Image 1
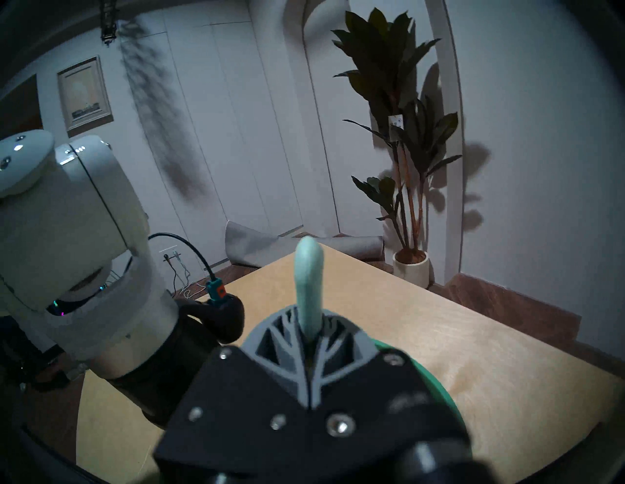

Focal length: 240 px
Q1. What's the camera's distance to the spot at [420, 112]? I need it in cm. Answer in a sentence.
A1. The estimated depth of the spot at [420, 112] from the camera is 108.5 cm.

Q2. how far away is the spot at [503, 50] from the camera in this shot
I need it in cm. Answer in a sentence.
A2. The spot at [503, 50] lies at roughly 81.1 cm from the camera.

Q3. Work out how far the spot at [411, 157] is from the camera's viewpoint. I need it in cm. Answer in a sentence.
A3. The distance between the lens and the spot at [411, 157] is 118.2 cm.

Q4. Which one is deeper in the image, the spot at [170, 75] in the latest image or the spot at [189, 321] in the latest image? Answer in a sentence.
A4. Of the spot at [189, 321] in the latest image and the spot at [170, 75] in the latest image, the one sitting further away is the spot at [170, 75] in the latest image.

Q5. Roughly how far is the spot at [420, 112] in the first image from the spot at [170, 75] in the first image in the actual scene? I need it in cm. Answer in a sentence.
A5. Going straight from the spot at [420, 112] in the first image to the spot at [170, 75] in the first image covers 200.3 cm.

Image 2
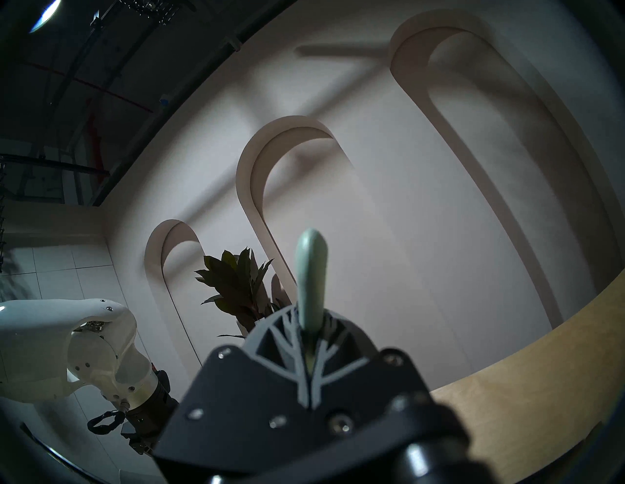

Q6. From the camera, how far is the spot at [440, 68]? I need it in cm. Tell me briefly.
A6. The depth of the spot at [440, 68] is 138.1 cm.

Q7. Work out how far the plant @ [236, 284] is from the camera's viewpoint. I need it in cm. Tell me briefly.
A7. From the lens, the plant @ [236, 284] is about 142.3 cm away.

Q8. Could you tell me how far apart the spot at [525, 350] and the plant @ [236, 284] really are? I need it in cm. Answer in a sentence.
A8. The estimated distance from the plant @ [236, 284] to the spot at [525, 350] is 135.6 cm.

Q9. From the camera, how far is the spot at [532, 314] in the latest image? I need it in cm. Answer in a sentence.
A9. The depth of the spot at [532, 314] in the latest image is 106.5 cm.

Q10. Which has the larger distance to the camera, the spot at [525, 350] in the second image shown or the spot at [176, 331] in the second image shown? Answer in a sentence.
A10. Of the pair the spot at [525, 350] in the second image shown and the spot at [176, 331] in the second image shown, the one farther out is the spot at [176, 331] in the second image shown.

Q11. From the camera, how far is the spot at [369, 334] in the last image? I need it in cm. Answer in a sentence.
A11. From the lens, the spot at [369, 334] in the last image is about 157.6 cm away.

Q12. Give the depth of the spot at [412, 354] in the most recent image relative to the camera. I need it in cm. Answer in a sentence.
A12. Along the camera's viewing axis, the spot at [412, 354] in the most recent image is 147.0 cm out.

